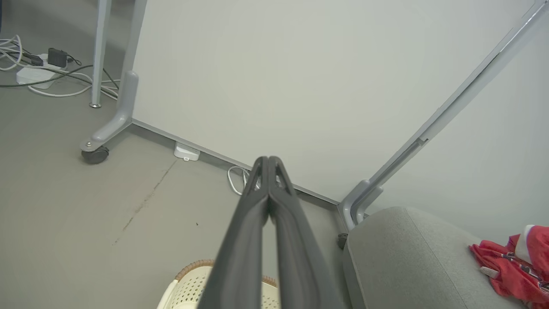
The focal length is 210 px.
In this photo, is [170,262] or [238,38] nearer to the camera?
[170,262]

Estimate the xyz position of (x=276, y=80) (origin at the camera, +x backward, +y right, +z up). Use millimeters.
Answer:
(-676, 6, 216)

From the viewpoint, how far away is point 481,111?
28.50 inches

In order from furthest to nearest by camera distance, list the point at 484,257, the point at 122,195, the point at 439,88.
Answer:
the point at 439,88 > the point at 122,195 > the point at 484,257

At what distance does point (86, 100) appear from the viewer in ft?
2.671

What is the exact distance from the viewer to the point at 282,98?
707 mm

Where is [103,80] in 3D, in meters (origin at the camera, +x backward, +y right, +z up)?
(-0.962, -0.809, 0.317)

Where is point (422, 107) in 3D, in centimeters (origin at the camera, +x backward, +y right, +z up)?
(-72.4, 52.0, 14.0)

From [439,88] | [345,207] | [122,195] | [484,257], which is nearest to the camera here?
[484,257]

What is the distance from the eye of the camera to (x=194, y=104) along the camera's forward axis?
28.31 inches

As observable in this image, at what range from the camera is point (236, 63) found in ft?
2.131

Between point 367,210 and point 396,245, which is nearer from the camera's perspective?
point 396,245

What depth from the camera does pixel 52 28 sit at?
3.732ft

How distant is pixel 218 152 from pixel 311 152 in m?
0.364

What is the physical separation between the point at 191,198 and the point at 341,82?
0.627 meters

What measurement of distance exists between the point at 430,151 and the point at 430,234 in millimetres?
413

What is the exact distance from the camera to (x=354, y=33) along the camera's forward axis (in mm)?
604

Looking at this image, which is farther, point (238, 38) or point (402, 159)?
point (402, 159)

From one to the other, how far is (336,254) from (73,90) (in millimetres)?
1255

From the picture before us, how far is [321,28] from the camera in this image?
59.8cm

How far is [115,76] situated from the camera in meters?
1.129

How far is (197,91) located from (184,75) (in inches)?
2.48

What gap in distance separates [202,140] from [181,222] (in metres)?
0.307
